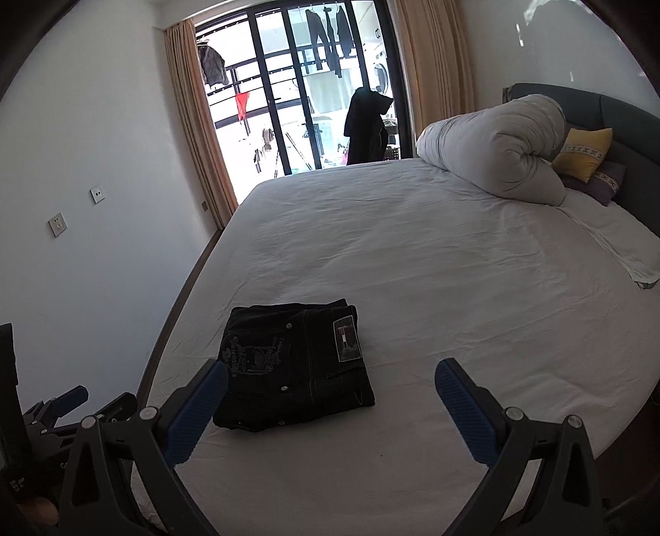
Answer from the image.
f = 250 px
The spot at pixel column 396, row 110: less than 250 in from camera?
Yep

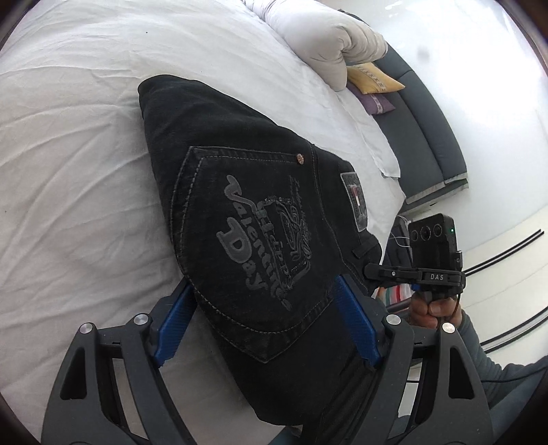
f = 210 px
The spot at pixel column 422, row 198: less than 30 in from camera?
Nope

